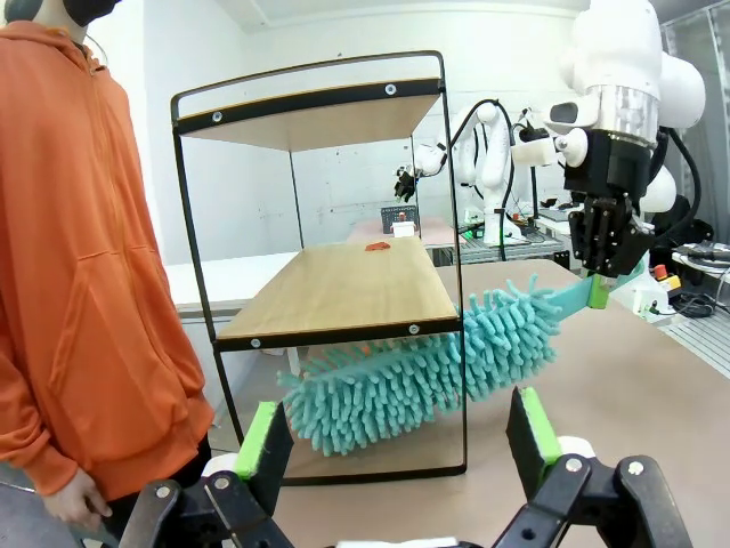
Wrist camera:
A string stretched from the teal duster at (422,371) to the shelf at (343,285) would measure 12.3cm.
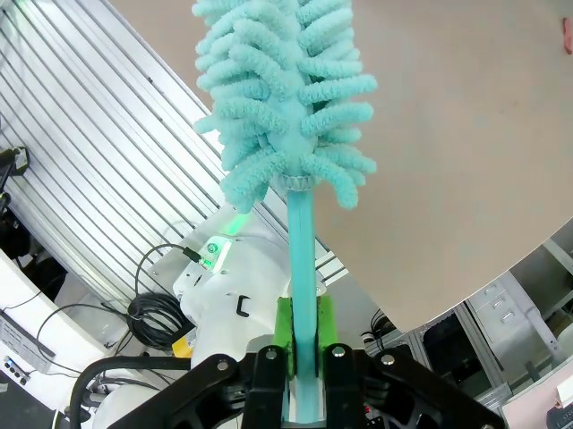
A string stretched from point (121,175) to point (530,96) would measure 60.4cm.
